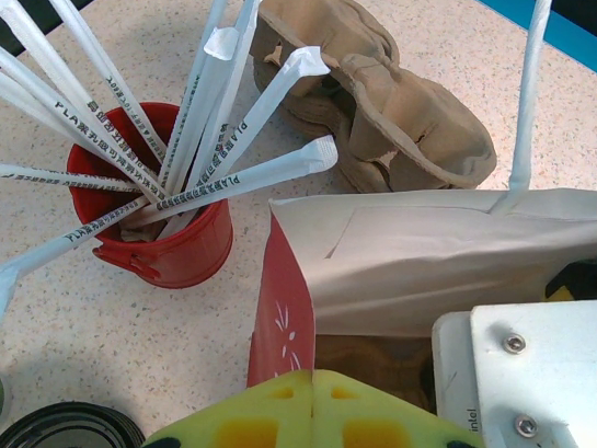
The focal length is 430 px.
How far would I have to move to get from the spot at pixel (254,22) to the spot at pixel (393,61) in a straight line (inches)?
It's about 6.5 inches.
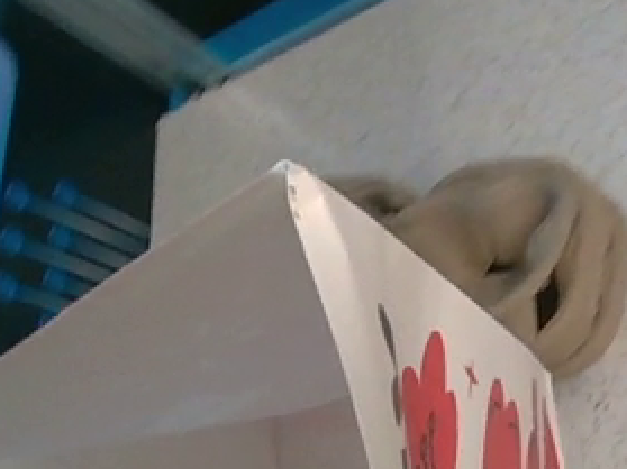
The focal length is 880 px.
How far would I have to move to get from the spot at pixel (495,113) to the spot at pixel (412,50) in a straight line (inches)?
It's about 4.0 inches.
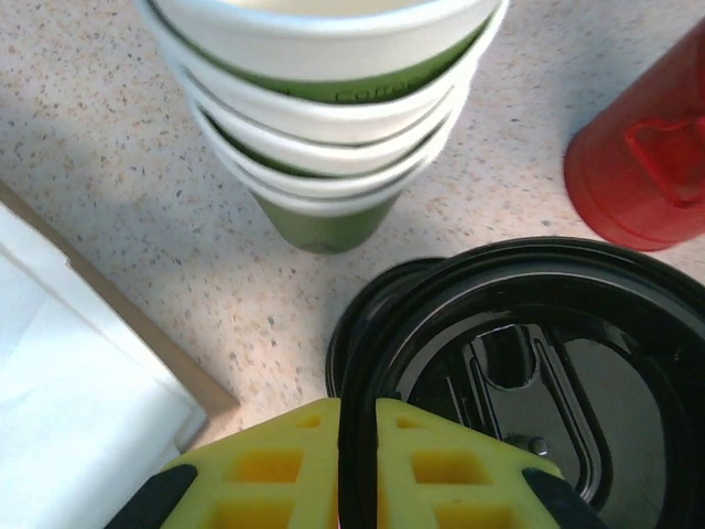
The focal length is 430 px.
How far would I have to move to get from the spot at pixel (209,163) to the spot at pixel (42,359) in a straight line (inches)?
It's about 5.2 inches.
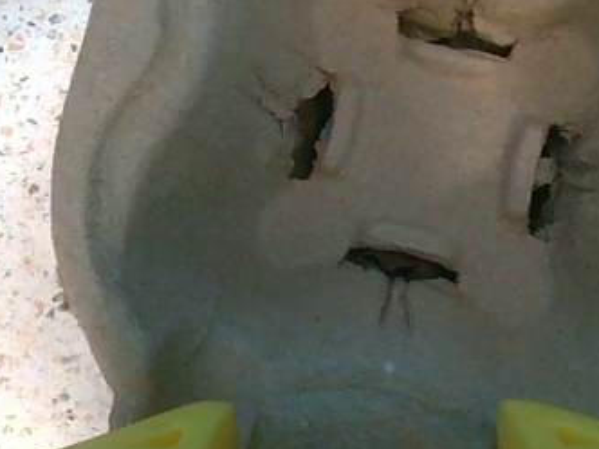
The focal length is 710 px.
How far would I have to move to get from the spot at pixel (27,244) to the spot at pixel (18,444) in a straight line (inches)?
It's about 2.1 inches.
